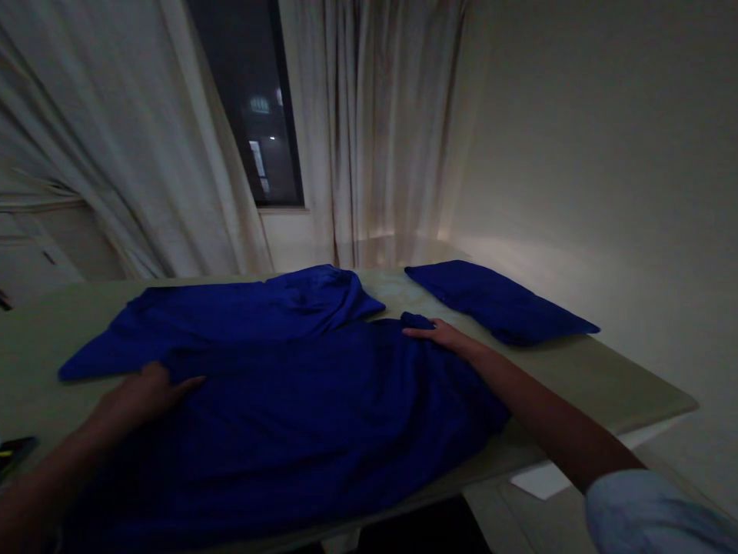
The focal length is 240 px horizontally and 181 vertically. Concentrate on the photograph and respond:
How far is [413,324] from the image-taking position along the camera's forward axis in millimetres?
517

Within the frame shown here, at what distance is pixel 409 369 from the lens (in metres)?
0.420

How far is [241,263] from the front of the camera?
156.9cm

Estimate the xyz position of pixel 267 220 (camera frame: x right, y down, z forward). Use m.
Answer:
(-0.633, -0.472, 1.550)

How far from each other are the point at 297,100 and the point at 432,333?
145.5cm

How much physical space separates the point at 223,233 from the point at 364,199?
0.842 metres

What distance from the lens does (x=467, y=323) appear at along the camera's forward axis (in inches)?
24.39

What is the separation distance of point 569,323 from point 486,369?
14.97 inches

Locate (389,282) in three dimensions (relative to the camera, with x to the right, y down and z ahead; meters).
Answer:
(0.072, 0.027, 0.838)

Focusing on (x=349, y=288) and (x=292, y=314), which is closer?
(x=292, y=314)

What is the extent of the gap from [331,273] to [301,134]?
40.97 inches

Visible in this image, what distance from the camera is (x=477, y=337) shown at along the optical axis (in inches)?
22.44

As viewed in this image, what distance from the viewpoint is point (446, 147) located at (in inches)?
52.56

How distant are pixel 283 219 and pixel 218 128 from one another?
0.617m

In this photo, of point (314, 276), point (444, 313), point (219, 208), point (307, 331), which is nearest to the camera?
point (307, 331)

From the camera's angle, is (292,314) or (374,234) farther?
(374,234)

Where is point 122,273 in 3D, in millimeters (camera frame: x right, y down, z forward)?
(-1313, -27, 1400)

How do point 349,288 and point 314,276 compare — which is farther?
point 314,276

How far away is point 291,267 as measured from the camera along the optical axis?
67.61 inches

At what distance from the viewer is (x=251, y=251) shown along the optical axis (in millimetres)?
1536

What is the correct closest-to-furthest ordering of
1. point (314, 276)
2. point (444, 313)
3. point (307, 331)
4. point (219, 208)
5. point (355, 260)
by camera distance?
point (307, 331) < point (444, 313) < point (314, 276) < point (219, 208) < point (355, 260)

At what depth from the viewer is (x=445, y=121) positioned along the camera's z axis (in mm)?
1256

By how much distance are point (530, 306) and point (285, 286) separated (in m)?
0.708
